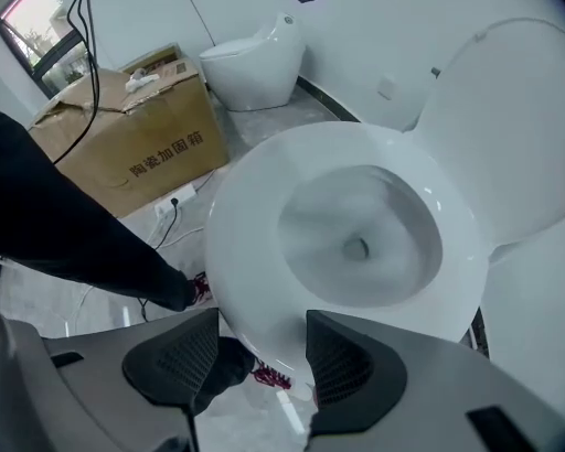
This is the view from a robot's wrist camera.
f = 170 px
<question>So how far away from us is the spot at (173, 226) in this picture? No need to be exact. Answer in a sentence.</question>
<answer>The spot at (173, 226) is at a depth of 26 inches.</answer>
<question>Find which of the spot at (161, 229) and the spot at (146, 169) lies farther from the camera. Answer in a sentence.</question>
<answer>Seen from the camera, of the spot at (161, 229) and the spot at (146, 169) the further one is the spot at (161, 229).</answer>
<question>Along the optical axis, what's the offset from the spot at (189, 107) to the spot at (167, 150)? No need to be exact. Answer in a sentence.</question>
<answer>The distance from the camera to the spot at (167, 150) exceeds that to the spot at (189, 107) by 3 inches.</answer>
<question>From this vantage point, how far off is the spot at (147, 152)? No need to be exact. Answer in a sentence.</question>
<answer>The estimated depth of the spot at (147, 152) from the camera is 20 inches.</answer>
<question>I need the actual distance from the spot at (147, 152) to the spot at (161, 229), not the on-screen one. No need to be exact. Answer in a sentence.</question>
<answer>From the spot at (147, 152) to the spot at (161, 229) it is 14 inches.</answer>
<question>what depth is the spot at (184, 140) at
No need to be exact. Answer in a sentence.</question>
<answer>The spot at (184, 140) sits 22 inches from the camera.</answer>
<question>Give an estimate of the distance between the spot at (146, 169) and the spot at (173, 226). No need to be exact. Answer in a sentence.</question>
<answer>The distance separating the spot at (146, 169) and the spot at (173, 226) is roughly 11 inches.</answer>
